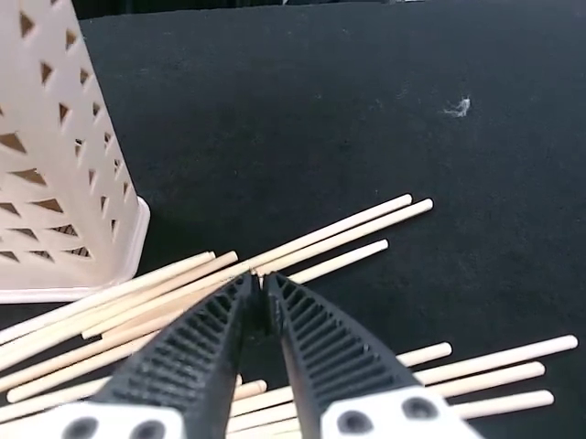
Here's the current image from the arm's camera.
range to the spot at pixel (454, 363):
0.19 metres
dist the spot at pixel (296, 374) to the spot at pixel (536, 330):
0.15 metres
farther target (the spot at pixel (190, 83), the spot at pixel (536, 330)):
the spot at pixel (190, 83)
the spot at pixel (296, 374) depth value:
0.09 metres
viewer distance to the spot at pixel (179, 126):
0.29 metres
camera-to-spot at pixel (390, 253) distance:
0.22 metres
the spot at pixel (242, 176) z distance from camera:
0.26 metres
